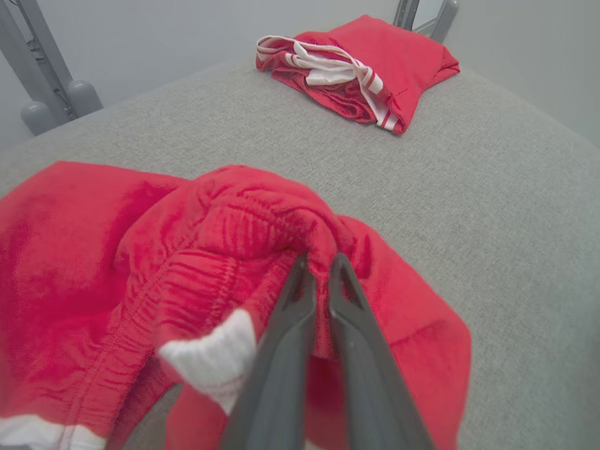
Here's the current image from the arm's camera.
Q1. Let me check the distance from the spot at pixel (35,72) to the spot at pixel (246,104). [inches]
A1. 14.9 in.

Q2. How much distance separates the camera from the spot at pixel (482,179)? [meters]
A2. 0.275 m.

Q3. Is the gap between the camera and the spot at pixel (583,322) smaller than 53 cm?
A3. Yes.

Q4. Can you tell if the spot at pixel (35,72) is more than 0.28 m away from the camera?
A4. Yes.

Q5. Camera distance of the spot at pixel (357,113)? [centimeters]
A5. 29.3 cm.

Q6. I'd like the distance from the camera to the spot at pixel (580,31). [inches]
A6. 26.9 in.

